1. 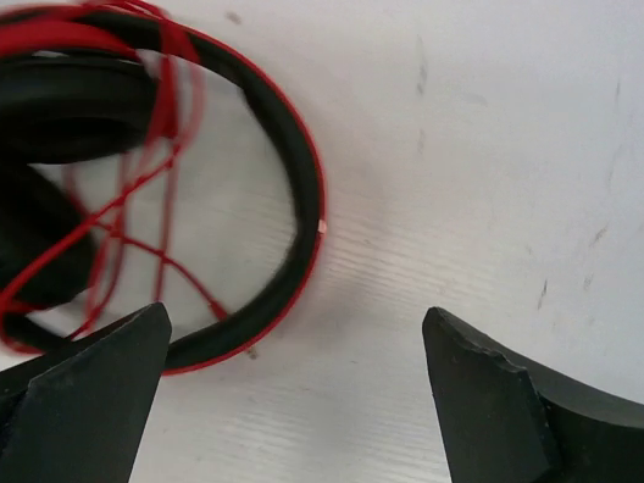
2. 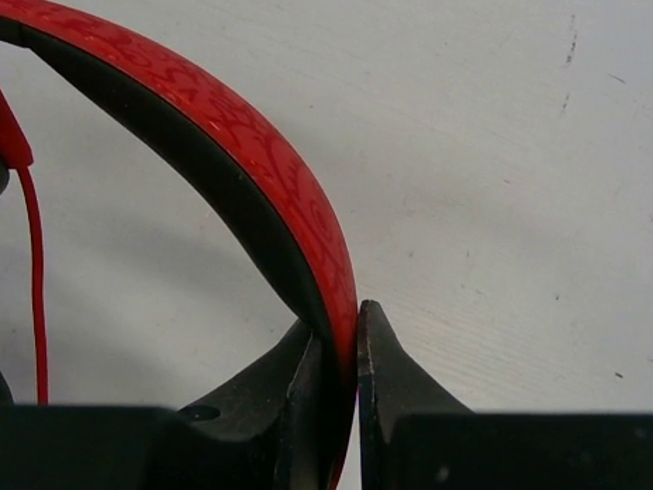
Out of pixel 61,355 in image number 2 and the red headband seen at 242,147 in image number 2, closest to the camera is the red headband seen at 242,147 in image number 2.
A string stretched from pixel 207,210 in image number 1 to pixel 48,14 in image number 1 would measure one hundred thirteen millimetres.
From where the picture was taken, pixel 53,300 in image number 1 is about two hundred nine millimetres away.
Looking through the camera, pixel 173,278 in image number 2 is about two hundred eighty-four millimetres away.
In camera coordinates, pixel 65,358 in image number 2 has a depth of two hundred seventy-five millimetres.
